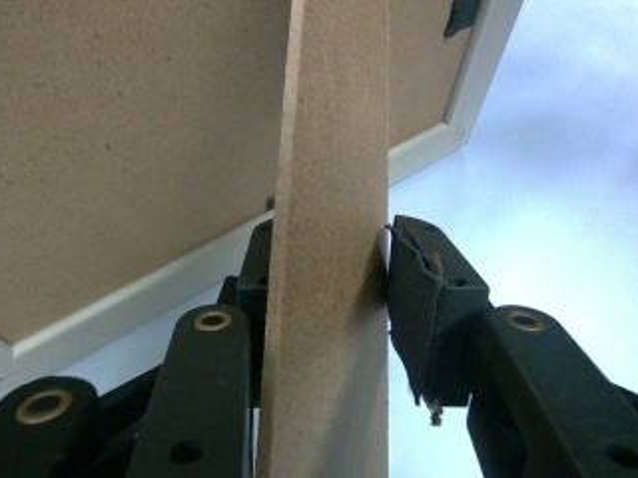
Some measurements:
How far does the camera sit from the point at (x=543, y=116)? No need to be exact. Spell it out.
twenty-seven centimetres

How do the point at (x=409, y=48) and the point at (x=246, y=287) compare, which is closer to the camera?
the point at (x=246, y=287)

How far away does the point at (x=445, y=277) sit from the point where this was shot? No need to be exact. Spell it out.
eight centimetres

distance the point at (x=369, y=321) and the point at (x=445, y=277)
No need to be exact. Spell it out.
two centimetres

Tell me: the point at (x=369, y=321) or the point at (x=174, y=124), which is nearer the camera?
the point at (x=369, y=321)

